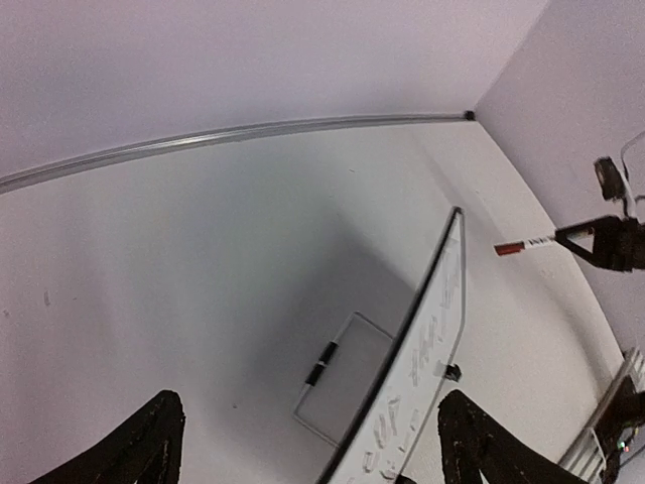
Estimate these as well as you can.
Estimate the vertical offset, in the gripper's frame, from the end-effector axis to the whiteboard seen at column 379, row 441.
down 0.138m

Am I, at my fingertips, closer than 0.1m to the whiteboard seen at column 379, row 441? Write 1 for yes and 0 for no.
0

